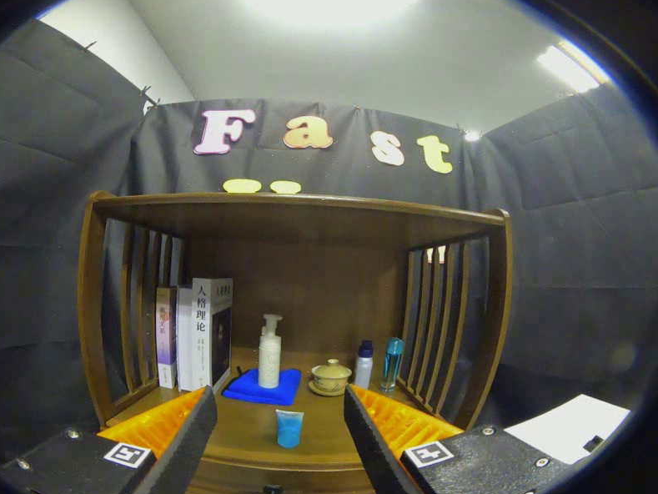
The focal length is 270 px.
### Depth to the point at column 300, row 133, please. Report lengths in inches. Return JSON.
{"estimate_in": 44.0}

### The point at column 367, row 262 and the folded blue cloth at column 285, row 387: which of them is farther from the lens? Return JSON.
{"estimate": "point at column 367, row 262"}

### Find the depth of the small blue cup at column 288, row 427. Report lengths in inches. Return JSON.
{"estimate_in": 12.1}

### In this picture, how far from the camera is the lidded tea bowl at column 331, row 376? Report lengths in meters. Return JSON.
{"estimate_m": 0.471}

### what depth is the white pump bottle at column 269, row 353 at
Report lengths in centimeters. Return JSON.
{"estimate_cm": 48.0}

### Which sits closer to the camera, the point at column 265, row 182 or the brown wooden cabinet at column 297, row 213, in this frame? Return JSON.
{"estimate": "brown wooden cabinet at column 297, row 213"}

